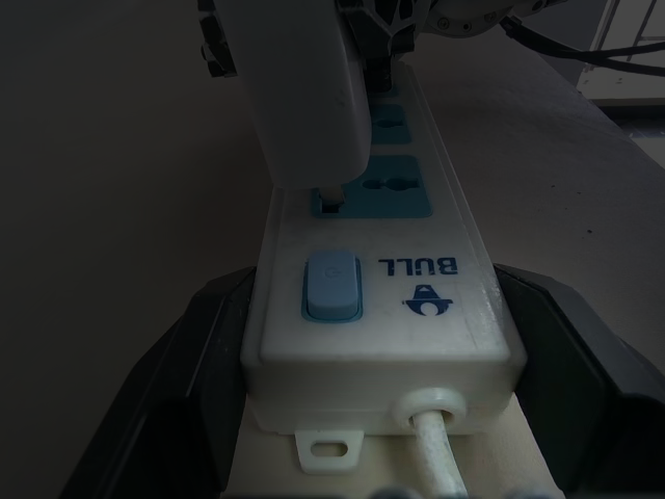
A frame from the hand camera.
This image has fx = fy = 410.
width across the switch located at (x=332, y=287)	1.2 cm
